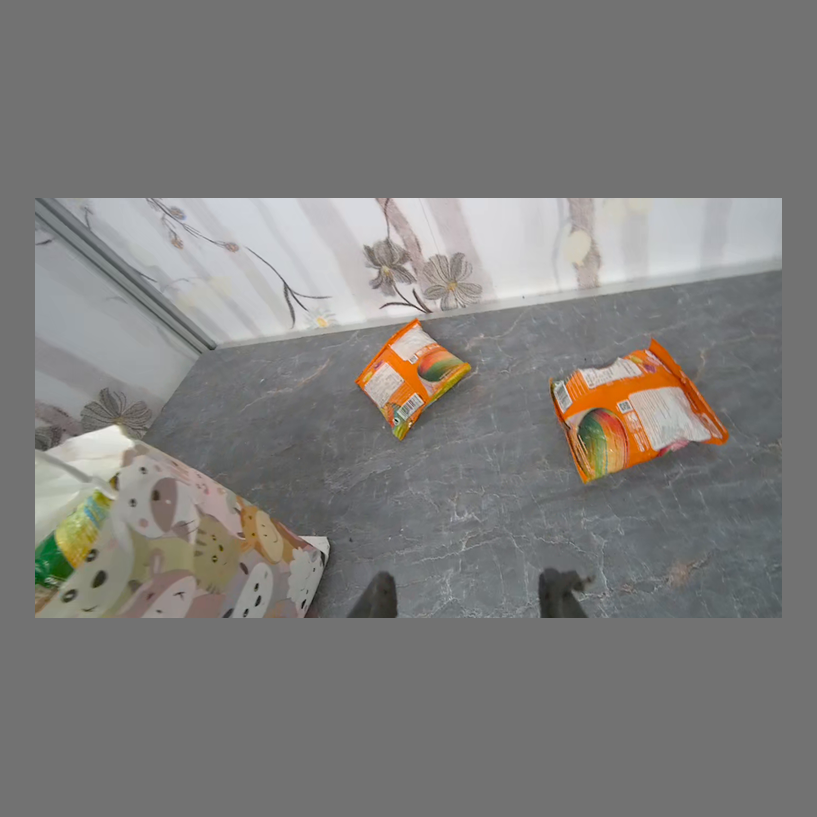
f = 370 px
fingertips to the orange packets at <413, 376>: 41.9 centimetres
